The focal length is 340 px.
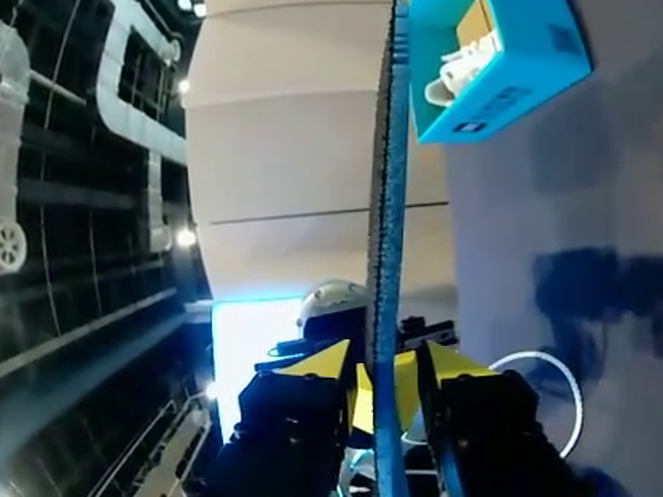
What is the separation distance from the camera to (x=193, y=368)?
21.816 ft

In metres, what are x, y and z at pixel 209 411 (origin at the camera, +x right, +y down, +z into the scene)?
(-2.884, 3.693, 6.644)

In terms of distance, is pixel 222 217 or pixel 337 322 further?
pixel 222 217

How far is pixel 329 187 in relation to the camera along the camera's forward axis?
5.968 ft

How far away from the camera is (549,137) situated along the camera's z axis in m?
0.40

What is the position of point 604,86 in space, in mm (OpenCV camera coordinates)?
(317, -190, 263)

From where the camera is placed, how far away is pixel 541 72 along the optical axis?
0.30m

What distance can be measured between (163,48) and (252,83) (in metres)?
5.29

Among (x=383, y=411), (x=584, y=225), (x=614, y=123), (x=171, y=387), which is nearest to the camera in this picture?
(x=383, y=411)

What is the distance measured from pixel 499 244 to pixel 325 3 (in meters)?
1.98

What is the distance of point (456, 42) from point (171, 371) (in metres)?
6.98

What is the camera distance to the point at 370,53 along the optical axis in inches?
65.37

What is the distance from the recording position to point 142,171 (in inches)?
207.45

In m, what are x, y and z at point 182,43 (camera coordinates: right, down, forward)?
(-3.069, -3.774, 5.137)

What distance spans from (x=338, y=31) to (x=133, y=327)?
5451 mm

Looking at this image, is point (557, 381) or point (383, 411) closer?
point (383, 411)

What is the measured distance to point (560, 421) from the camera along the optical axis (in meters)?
0.41

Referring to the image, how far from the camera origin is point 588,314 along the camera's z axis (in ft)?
1.16

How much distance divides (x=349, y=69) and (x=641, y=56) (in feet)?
5.46

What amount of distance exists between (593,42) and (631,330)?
0.37 metres

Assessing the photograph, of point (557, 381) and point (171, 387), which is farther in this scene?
point (171, 387)

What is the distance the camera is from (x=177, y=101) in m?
5.71

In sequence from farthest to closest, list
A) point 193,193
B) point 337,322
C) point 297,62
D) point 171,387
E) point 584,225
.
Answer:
point 171,387
point 193,193
point 297,62
point 584,225
point 337,322
